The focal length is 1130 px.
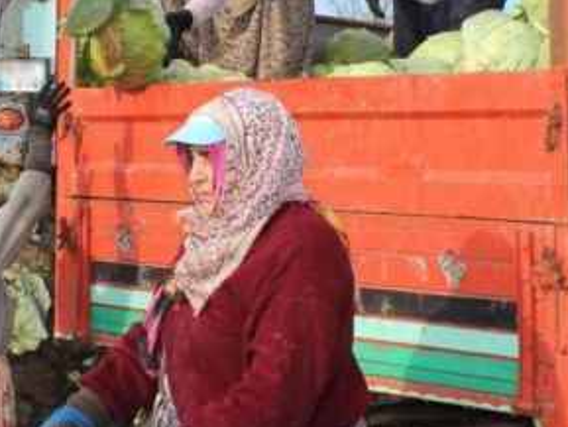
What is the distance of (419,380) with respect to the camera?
3442 mm

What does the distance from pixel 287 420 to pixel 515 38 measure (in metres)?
1.76

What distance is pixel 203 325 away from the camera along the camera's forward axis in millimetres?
2546

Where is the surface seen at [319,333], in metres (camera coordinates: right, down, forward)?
(0.07, 0.25, 2.36)

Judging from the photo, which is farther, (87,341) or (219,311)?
(87,341)

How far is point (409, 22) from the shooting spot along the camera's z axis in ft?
17.6

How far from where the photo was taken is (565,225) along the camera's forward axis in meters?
3.09

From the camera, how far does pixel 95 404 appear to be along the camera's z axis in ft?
9.27

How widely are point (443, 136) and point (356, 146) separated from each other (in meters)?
0.32

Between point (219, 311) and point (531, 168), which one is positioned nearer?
point (219, 311)

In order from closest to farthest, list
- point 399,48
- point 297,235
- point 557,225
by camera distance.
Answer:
1. point 297,235
2. point 557,225
3. point 399,48

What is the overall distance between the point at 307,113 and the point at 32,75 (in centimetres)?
310

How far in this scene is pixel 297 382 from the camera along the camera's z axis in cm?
235

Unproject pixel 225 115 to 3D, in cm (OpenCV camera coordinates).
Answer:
(-13, -21, 245)

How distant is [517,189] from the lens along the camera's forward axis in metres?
3.19

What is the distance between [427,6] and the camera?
5242 millimetres

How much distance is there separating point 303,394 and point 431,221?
3.82ft

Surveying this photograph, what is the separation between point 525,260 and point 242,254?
3.37 ft

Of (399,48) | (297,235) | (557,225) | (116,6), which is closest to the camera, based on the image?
(297,235)

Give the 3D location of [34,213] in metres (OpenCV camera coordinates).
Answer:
(-0.91, 0.00, 4.15)

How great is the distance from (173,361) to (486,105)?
3.95 ft

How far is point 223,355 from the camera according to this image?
252 centimetres

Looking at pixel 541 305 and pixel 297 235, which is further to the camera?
pixel 541 305
